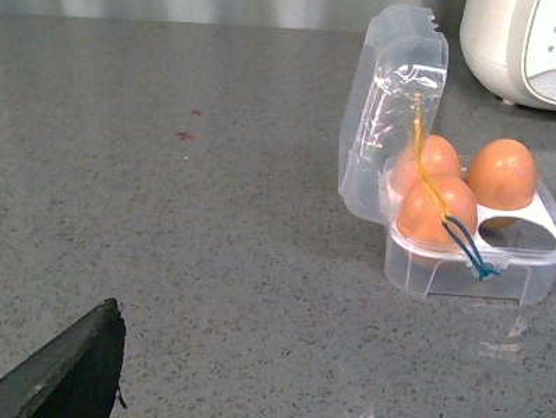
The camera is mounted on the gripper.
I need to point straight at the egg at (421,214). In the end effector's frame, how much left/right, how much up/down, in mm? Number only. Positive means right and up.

(+55, -83)

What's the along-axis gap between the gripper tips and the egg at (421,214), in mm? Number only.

174

